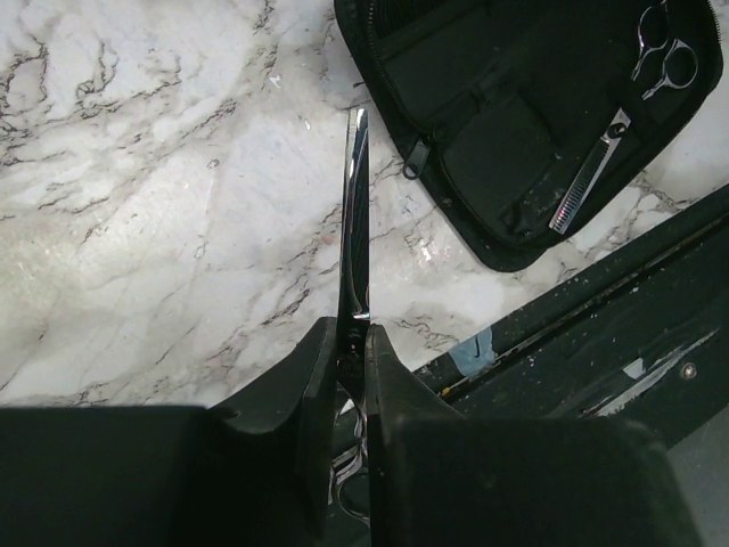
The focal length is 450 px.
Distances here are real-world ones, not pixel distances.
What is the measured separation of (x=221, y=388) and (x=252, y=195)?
101 millimetres

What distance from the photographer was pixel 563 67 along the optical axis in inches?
10.02

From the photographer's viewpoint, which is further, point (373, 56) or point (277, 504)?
point (373, 56)

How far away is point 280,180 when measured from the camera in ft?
0.748

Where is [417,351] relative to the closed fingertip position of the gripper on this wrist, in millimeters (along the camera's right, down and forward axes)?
(35, 23, 110)

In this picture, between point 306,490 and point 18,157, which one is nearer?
point 306,490

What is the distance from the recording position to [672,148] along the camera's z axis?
11.42 inches

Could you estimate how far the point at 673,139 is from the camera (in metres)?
0.289

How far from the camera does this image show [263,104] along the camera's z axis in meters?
0.222

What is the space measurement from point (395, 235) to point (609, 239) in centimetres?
14.5

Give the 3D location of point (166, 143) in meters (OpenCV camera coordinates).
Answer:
(-0.096, -0.065, 0.212)

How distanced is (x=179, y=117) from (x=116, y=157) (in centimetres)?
3.5

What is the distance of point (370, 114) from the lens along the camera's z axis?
236mm

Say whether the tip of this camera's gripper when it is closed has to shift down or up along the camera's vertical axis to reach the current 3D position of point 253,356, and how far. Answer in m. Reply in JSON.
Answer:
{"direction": "down", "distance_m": 0.022}

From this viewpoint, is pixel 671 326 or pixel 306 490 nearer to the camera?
pixel 306 490

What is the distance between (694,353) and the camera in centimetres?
31.1

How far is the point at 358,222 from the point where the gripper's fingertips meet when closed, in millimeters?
38

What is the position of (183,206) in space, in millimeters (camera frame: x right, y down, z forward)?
(-90, -35, 217)

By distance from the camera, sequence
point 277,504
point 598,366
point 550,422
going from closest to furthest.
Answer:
point 550,422 < point 277,504 < point 598,366

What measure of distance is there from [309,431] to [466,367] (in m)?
0.214

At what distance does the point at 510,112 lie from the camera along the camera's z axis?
251 mm

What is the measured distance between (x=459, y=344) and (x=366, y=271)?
6.12 inches

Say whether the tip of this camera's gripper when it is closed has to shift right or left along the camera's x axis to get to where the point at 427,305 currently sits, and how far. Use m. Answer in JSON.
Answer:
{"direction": "right", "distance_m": 0.041}

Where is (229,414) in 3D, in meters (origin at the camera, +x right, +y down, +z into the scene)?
(-0.022, 0.022, 0.072)

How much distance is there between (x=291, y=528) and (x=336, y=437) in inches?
7.54

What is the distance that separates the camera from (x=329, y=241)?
0.781 ft

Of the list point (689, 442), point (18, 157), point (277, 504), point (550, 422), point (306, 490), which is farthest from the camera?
point (689, 442)
